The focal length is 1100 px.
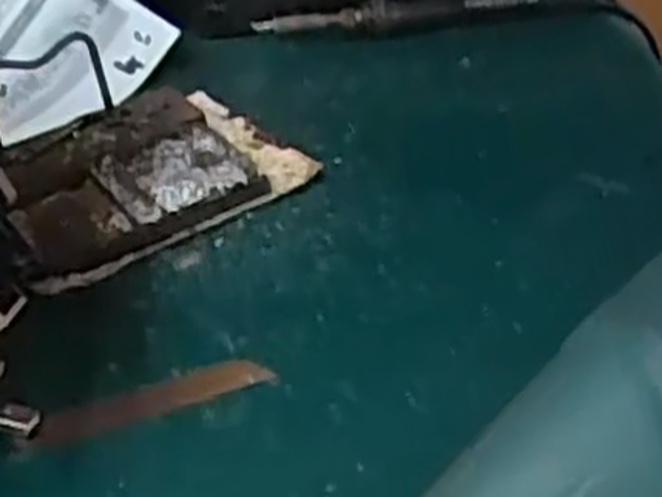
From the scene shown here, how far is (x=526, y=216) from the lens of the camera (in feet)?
1.718

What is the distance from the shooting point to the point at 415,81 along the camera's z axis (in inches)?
25.50

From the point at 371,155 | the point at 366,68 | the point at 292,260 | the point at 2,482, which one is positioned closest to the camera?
the point at 2,482

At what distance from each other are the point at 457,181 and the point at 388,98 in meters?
0.099

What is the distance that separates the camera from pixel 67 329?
0.477 metres

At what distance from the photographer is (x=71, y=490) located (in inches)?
15.58

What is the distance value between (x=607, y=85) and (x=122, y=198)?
276 millimetres

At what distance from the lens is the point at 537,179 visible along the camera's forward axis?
0.544 meters

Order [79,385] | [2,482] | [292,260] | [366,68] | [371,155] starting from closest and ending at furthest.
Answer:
[2,482] → [79,385] → [292,260] → [371,155] → [366,68]

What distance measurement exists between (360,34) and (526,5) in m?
0.108

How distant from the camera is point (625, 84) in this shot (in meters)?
0.610

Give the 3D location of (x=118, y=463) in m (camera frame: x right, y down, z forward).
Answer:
(-0.075, 0.076, 0.403)

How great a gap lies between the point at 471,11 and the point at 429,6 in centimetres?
3.1

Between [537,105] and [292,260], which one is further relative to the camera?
[537,105]

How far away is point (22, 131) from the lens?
658 mm

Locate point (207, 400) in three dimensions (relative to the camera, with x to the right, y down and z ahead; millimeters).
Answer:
(-46, 57, 426)

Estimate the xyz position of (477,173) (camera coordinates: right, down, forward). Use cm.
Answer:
(7.7, -3.9, 57.1)

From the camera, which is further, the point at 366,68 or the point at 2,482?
the point at 366,68

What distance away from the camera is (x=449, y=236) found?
1.665 feet

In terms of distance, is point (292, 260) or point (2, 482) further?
point (292, 260)

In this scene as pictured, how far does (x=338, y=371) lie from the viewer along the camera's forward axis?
429 millimetres

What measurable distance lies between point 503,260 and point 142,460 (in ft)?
0.605

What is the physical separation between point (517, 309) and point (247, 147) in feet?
0.610
